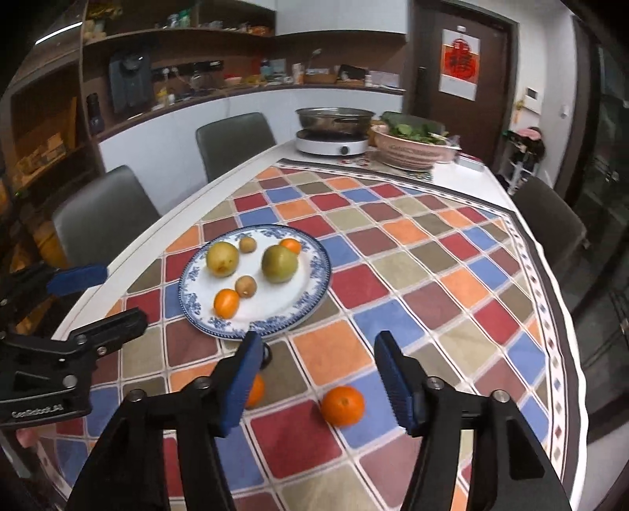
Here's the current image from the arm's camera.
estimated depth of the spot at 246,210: 47 centimeters.
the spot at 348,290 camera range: 32 centimeters.
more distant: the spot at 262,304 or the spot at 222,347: The spot at 262,304.
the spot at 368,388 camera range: 22 centimeters.
